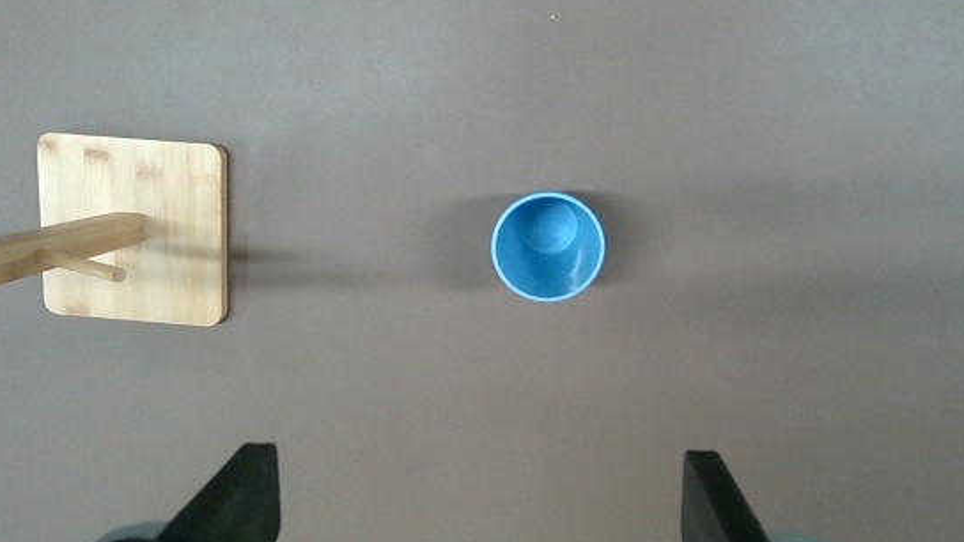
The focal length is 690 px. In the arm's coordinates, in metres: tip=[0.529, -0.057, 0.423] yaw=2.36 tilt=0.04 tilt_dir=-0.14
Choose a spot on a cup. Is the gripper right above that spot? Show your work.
Cup: pixel (548, 245)
Going straight down, the gripper lands at: (531, 244)
Offset right in the image: about 0.015 m
Offset up in the image: about -0.001 m
Image right, in the arm's axes = (cos(yaw), sin(yaw)) = (cos(2.36), sin(2.36)) = (-0.710, 0.704)
Image up, in the arm's axes = (-sin(yaw), cos(yaw)) = (-0.704, -0.710)
Move = offset right * image right + offset up * image up = 0.015 * (-0.710, 0.704) + (-0.001) * (-0.704, -0.710) = (-0.010, 0.011) m
Goal = tip + move = (0.529, -0.057) + (-0.010, 0.011) = (0.519, -0.046) m
Length of the move = sqrt((-0.010)^2 + 0.011^2) = 0.015 m
Lined up (within 0.02 m)? 0.015 < 0.02, so yes
